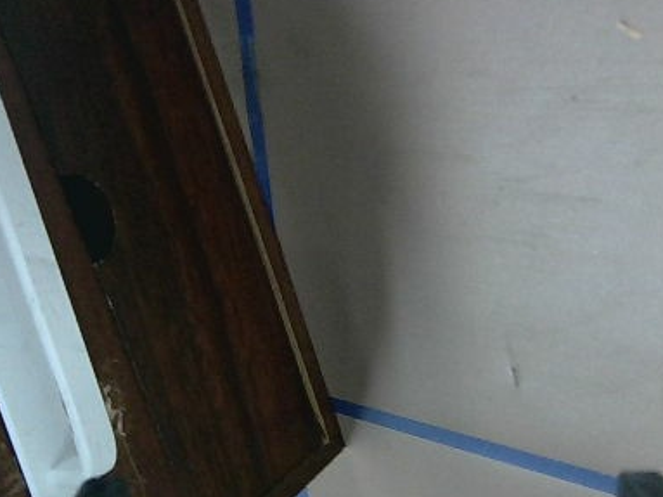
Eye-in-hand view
| the spot at [606, 328] depth estimate (cm) | 34.4 |
| distance from camera to the spot at [409, 28] (cm) | 35.0 |
| the spot at [561, 175] z-depth (cm) | 33.4 |
| the spot at [606, 328] / the spot at [409, 28] distance (cm) | 15.2 |
| distance camera to the spot at [469, 307] (cm) | 37.9 |
| closest to lens, the spot at [51, 184] or the spot at [336, 222] | spot at [51, 184] |
